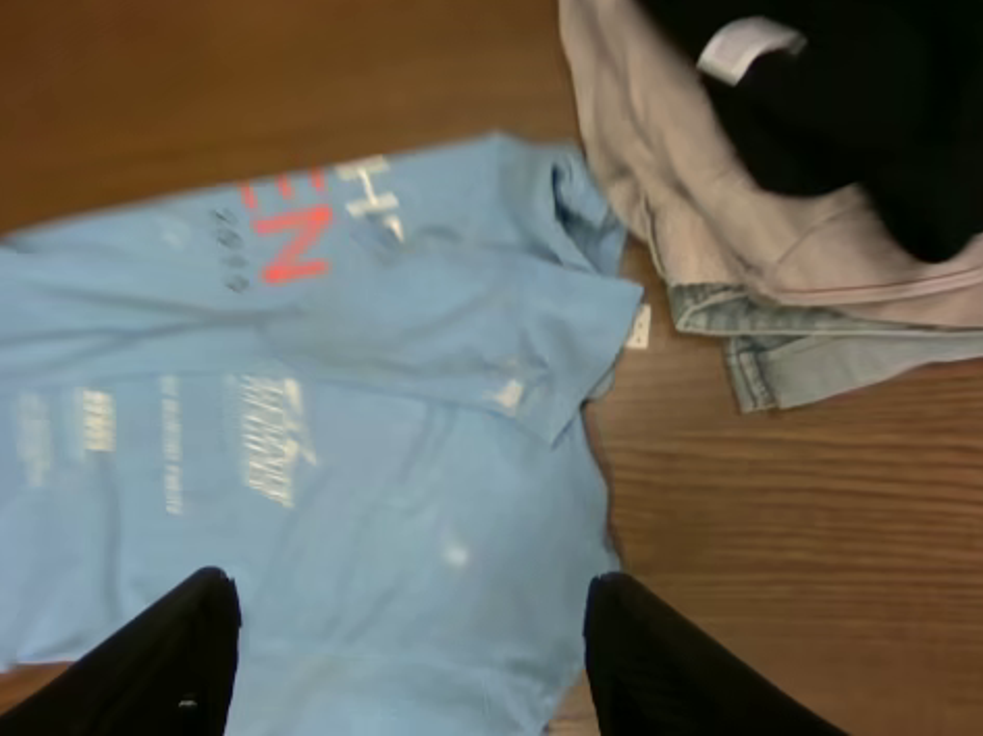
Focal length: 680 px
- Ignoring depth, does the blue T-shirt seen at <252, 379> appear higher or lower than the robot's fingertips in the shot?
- Higher.
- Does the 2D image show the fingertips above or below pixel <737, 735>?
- Above.
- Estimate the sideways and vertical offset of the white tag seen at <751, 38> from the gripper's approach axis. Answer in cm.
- 14.3 centimeters right / 7.7 centimeters up.
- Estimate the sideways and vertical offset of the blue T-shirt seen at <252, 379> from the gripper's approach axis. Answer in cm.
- 10.9 centimeters left / 13.3 centimeters down.
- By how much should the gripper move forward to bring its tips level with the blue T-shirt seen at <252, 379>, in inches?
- 13.4 inches.
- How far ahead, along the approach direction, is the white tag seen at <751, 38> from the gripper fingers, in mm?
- 244 millimeters.
